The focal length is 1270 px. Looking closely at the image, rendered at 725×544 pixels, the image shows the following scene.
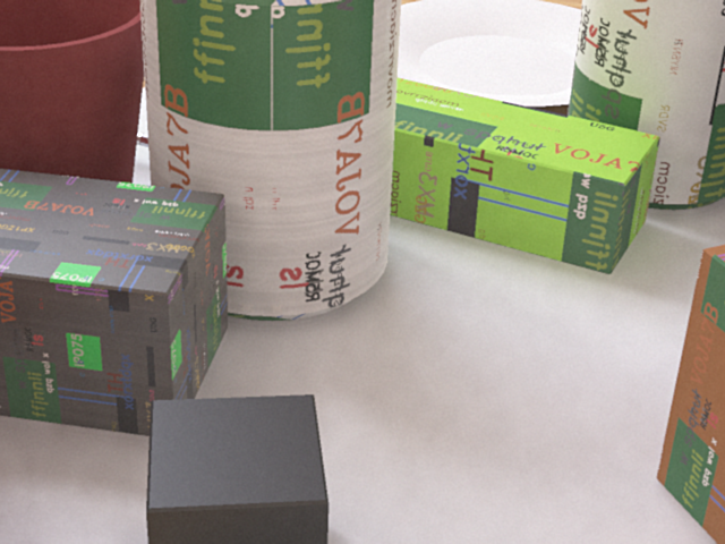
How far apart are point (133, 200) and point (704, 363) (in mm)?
186

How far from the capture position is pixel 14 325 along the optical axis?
1.251ft

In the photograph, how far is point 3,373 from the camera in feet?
1.28

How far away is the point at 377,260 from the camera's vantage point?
462 millimetres

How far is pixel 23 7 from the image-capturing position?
50.3cm

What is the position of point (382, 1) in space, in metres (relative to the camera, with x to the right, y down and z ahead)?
(0.006, -0.086, 0.406)

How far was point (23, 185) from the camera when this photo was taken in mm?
419

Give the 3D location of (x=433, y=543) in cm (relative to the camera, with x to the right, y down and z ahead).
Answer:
(2.0, 7.7, 36.0)

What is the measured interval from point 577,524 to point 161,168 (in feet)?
0.60

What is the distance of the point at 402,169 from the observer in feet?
1.67

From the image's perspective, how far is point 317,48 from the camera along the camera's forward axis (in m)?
0.40

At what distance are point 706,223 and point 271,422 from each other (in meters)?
0.26

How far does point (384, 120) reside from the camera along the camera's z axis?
433 mm

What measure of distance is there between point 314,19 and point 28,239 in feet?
0.36

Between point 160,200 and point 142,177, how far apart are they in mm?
134

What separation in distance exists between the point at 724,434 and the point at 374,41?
0.16 m

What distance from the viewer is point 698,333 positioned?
35.4 cm

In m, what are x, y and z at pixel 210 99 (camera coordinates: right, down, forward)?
(-0.049, -0.055, 0.406)
